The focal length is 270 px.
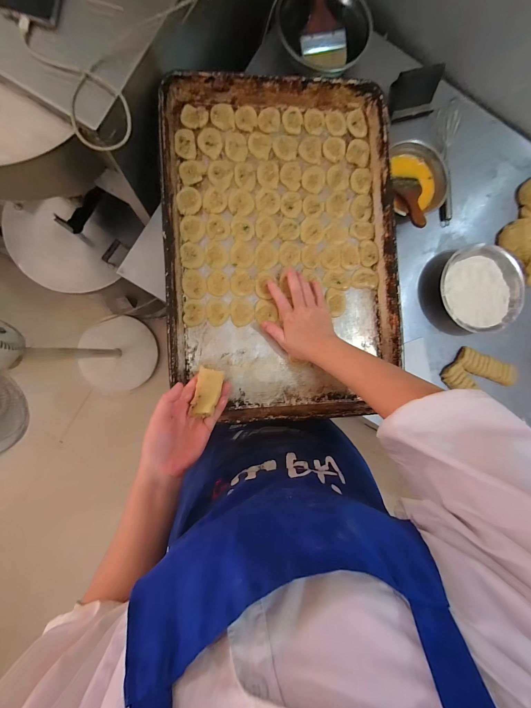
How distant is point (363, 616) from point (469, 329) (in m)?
0.609

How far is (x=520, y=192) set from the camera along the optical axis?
2.161 ft

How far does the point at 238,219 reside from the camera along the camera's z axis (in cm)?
50.6

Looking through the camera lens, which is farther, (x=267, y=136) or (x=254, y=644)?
(x=267, y=136)

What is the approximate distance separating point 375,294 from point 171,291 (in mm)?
376

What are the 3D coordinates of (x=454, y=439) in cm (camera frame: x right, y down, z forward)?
(19.0, 8.7, 27.6)

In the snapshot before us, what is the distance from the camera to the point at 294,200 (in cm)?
51.9

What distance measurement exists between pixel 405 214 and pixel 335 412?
1.477ft

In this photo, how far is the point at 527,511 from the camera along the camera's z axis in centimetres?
20.2

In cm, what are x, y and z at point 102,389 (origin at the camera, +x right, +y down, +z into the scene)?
(-82.2, 17.8, 138.0)

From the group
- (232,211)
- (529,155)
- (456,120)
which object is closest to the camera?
(232,211)

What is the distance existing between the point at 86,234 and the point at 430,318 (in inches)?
38.92

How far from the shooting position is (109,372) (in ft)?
4.365

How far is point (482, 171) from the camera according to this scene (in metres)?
0.674

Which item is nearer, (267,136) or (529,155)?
(267,136)

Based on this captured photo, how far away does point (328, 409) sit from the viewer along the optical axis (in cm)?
48.5

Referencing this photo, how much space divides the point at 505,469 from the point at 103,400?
1.585 meters

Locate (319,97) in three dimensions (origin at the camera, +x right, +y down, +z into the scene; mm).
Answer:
(103, -485, 518)

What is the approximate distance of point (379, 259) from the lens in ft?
1.722

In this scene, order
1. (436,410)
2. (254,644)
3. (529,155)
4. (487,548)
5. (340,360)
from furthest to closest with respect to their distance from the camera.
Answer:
(529,155) > (340,360) > (436,410) > (487,548) > (254,644)

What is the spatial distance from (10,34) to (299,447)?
0.740 metres

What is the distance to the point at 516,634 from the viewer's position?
0.493 feet

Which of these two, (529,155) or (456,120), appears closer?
(456,120)
